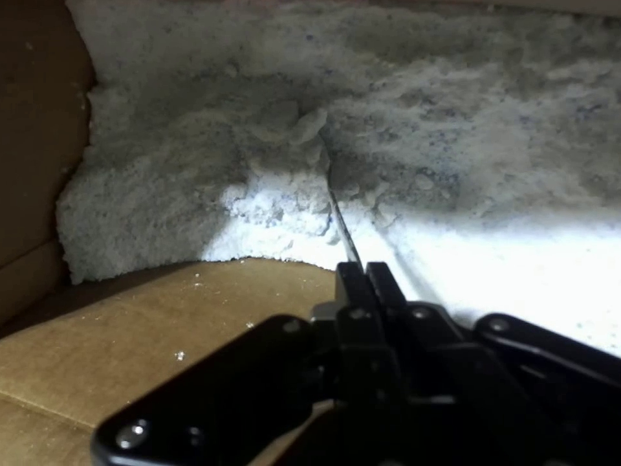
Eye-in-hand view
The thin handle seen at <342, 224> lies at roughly 28 cm from the camera.
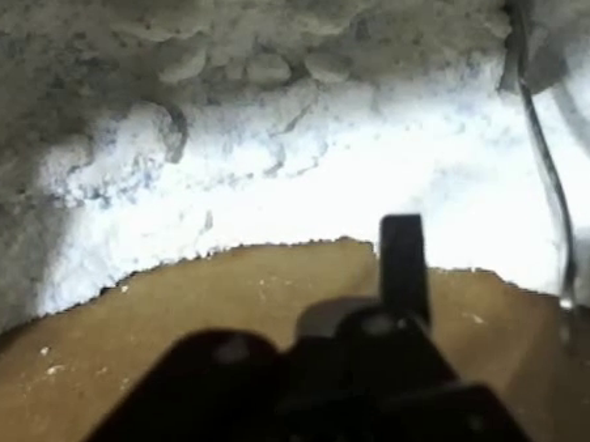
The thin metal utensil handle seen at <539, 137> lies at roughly 27 cm from the camera.
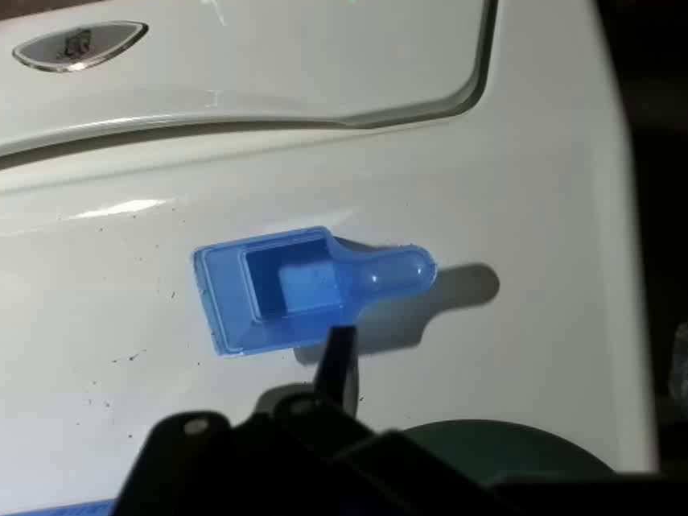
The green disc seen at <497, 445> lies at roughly 35 cm from the camera.
